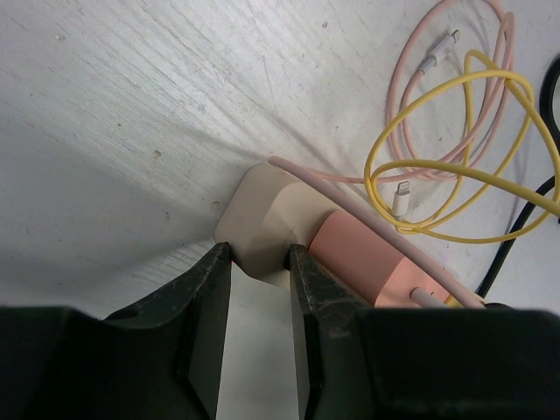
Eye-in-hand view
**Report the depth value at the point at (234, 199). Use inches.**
Approx. 6.1 in.

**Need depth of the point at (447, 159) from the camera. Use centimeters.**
Approx. 23.1 cm.

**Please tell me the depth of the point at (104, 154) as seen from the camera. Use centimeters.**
Approx. 12.5 cm.

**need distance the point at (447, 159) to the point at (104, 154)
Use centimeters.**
Approx. 20.9 cm.

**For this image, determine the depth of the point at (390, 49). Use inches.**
Approx. 6.9 in.

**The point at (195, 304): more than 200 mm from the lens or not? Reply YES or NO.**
NO.

